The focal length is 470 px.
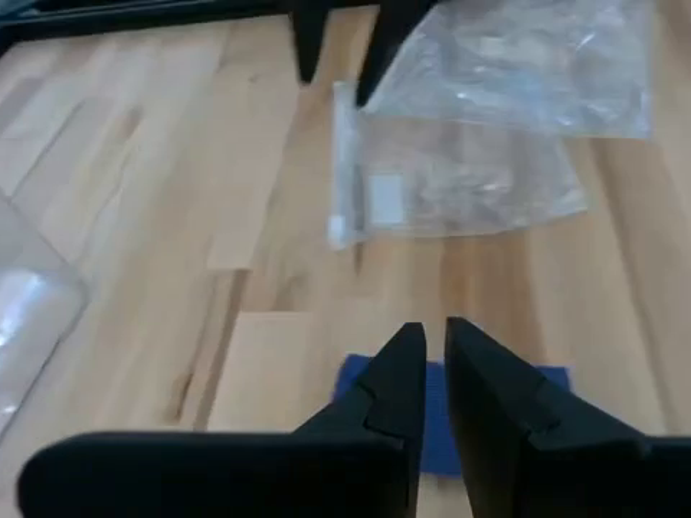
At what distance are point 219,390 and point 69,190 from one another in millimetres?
234

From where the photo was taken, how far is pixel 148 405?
0.262m

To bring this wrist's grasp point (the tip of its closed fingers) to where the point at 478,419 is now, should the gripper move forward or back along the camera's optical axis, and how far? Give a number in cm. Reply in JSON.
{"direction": "back", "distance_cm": 3.1}

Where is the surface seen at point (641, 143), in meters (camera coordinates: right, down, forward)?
(0.201, -0.079, 0.297)

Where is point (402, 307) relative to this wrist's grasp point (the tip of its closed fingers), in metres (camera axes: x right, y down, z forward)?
(0.011, 0.007, 0.156)

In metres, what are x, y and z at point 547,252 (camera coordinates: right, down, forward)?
(0.119, -0.004, 0.264)

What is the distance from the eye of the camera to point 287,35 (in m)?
0.473

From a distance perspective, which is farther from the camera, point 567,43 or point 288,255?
point 567,43

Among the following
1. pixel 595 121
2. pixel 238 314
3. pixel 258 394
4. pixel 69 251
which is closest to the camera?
pixel 258 394

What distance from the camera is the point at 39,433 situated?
0.871 ft

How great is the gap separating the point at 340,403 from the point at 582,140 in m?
0.312

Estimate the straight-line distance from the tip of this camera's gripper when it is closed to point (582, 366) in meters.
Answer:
0.153

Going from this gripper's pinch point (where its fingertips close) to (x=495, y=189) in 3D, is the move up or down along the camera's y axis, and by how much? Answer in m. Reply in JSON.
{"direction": "up", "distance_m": 0.066}

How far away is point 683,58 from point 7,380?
51.5 cm

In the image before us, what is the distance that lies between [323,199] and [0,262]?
233 mm

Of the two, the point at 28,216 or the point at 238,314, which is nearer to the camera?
the point at 238,314

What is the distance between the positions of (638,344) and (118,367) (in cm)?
28.5

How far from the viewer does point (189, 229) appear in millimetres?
337

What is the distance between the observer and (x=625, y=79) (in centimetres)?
33.6

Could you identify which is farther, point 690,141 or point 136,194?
point 136,194

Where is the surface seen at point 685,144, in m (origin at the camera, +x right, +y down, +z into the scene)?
(0.227, -0.077, 0.288)

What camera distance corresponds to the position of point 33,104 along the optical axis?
19.02 inches

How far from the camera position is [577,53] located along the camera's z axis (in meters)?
0.363

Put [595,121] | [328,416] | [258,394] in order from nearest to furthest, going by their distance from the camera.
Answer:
[328,416] → [258,394] → [595,121]

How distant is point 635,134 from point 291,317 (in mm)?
262

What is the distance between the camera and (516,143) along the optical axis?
1.053 ft

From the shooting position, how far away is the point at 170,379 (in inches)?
10.58
